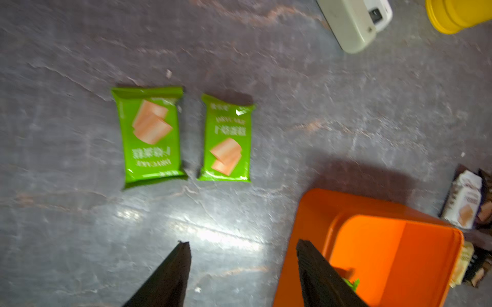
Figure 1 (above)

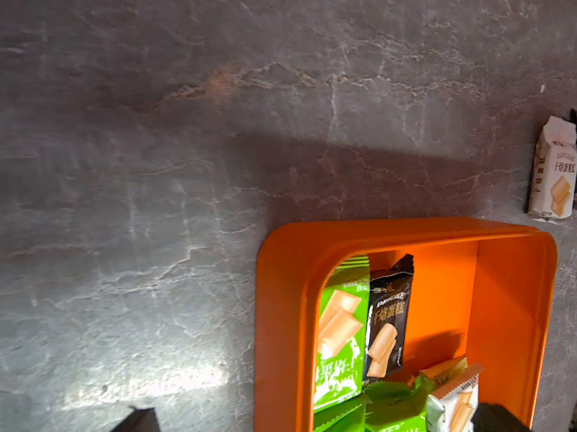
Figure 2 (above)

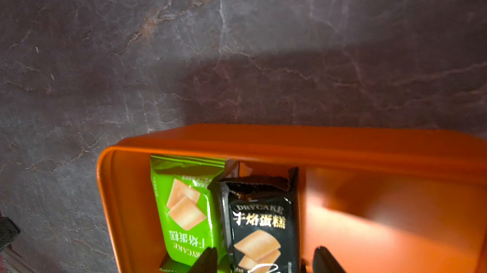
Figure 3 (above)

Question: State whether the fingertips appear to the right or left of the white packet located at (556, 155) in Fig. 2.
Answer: left

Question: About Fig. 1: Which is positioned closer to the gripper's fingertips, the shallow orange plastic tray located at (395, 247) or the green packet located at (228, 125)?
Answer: green packet

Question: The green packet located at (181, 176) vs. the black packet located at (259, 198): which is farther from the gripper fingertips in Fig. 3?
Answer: green packet

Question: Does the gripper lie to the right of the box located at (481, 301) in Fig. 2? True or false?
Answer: False.

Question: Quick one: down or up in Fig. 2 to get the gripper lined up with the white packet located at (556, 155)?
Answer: up

